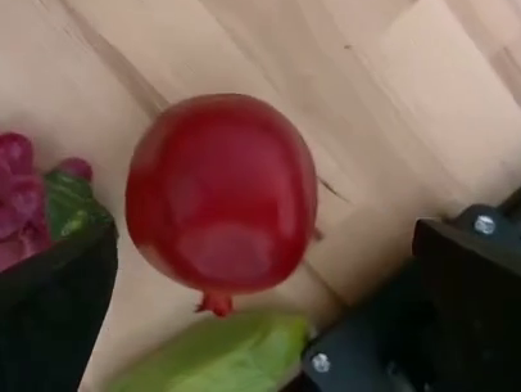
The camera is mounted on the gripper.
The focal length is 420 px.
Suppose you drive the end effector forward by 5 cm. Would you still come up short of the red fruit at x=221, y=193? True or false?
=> false
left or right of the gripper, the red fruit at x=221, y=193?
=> left
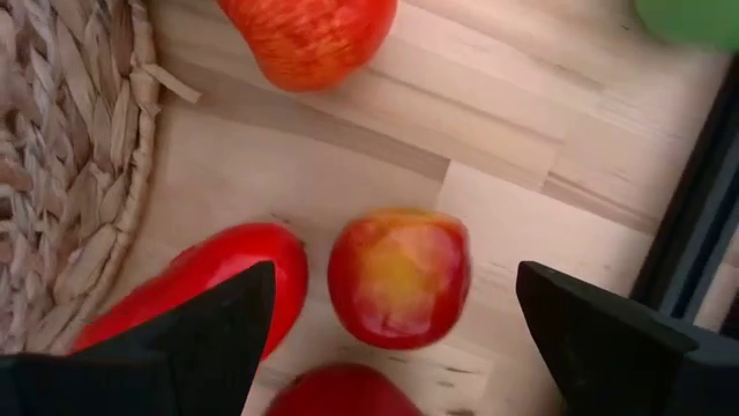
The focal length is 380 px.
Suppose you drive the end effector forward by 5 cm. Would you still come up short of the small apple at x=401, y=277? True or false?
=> false
